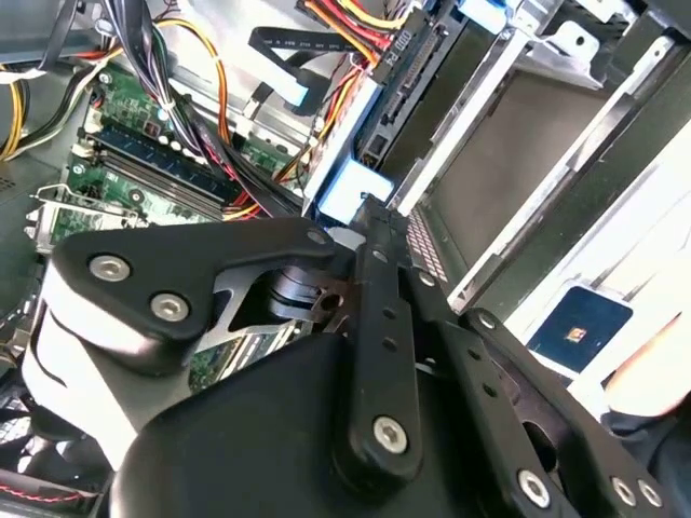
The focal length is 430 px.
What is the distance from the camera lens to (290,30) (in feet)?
0.605

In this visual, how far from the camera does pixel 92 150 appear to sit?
0.294 m

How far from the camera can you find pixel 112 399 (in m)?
0.066

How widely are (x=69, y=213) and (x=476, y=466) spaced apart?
0.349m

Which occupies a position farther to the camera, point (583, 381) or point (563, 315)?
point (583, 381)

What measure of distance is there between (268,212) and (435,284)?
154 mm

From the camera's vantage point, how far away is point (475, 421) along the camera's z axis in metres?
0.073

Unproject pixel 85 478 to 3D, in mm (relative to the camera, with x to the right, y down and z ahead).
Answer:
(-173, 149, 284)

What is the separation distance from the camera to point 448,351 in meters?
0.090

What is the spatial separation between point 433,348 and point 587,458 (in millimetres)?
36

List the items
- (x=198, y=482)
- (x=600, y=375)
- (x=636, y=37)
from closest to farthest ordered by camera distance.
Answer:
(x=198, y=482) → (x=636, y=37) → (x=600, y=375)

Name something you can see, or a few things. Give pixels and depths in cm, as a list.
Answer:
- black connector (403, 81): 16.4 cm

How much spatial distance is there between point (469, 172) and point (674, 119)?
142mm

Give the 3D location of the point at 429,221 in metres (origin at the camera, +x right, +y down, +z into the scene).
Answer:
(0.061, -0.025, 0.305)

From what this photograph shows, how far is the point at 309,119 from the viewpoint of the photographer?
314 millimetres

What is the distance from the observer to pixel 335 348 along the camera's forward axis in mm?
87

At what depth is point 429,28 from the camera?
15.8cm

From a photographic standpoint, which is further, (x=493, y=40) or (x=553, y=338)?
(x=553, y=338)
